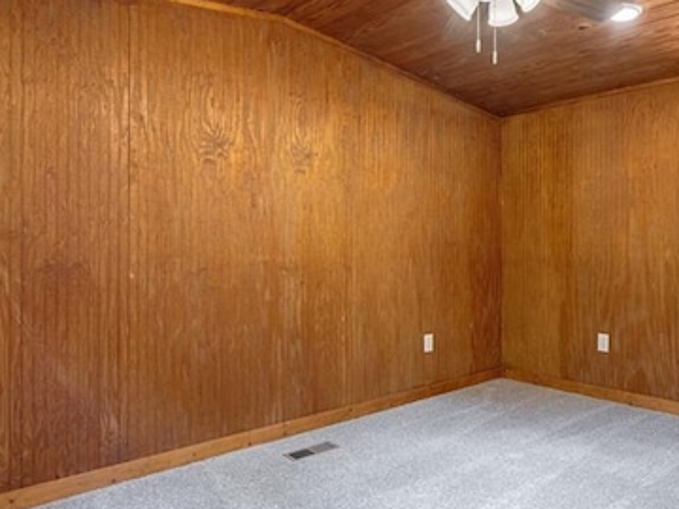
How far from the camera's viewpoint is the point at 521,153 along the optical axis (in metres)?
4.40

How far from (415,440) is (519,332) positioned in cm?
166

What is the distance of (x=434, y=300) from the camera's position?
410 centimetres

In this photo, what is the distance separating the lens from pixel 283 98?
3352 mm

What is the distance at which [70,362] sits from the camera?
2775mm

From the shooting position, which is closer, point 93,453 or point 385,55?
point 93,453

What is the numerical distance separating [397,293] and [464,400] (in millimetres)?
902

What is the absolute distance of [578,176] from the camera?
3.97 meters

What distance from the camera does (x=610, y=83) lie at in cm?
359

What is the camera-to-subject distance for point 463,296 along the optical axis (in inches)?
168

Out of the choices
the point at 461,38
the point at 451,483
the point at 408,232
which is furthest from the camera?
the point at 408,232

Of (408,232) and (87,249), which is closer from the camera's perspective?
(87,249)

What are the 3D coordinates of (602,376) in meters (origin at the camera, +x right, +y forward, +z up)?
(1.87, 3.82, -0.87)

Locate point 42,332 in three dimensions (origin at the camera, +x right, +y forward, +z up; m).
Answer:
(-1.23, 2.72, -0.33)

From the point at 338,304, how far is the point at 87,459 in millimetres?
1481

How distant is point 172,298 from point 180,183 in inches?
22.6

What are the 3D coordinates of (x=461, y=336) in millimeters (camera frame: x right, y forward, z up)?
(937, 4268, -625)

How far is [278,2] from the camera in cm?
304

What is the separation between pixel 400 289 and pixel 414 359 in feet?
1.66

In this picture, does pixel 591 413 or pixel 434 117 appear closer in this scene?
pixel 591 413

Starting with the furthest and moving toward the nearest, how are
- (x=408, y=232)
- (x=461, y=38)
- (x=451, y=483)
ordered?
(x=408, y=232) > (x=461, y=38) > (x=451, y=483)

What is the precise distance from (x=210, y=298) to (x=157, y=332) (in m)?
0.30

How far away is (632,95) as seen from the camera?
360 cm
